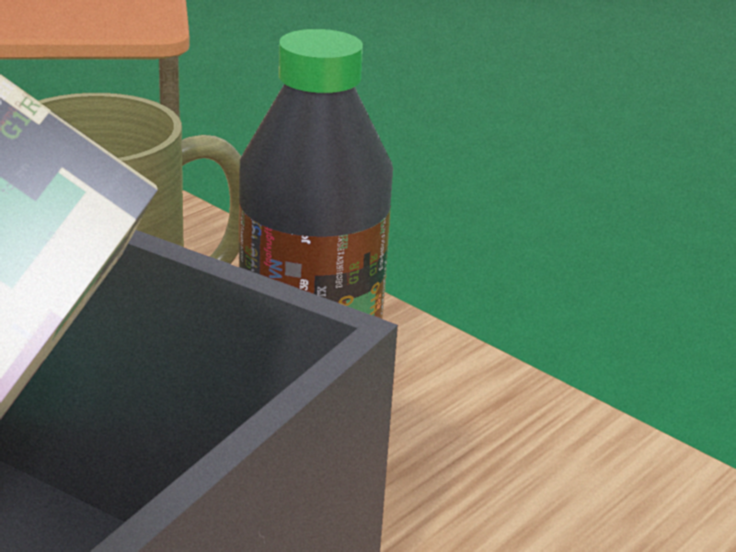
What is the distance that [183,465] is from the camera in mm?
424

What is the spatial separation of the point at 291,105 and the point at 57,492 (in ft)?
0.55

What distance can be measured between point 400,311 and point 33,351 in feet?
1.16

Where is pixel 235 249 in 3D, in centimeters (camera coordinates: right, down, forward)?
(-6.0, -1.2, 56.6)

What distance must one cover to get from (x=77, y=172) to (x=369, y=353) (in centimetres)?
11.3

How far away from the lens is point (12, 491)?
0.47 meters

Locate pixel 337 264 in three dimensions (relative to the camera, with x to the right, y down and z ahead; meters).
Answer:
(-0.011, -0.004, 0.467)

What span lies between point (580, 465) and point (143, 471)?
6.93 inches

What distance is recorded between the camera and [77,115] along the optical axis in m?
0.54

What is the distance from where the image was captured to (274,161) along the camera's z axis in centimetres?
45.5

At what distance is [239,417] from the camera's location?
39.9cm

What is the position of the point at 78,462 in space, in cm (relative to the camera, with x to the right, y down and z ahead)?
(-10.5, 6.7, 45.4)

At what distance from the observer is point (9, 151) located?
26.1 cm

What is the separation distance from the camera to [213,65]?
300.0 centimetres

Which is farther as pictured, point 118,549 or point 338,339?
point 338,339

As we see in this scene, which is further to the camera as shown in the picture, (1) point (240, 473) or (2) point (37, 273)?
(1) point (240, 473)

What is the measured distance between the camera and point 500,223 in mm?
2367

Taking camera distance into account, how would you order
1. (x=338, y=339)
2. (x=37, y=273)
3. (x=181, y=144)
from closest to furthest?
(x=37, y=273) → (x=338, y=339) → (x=181, y=144)

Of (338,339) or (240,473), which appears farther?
(338,339)

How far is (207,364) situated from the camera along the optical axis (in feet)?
1.30

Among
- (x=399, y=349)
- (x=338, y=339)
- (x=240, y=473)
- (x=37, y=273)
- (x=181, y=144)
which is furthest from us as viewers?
(x=399, y=349)

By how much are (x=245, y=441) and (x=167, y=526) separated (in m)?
0.04

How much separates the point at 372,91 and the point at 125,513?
251.4cm
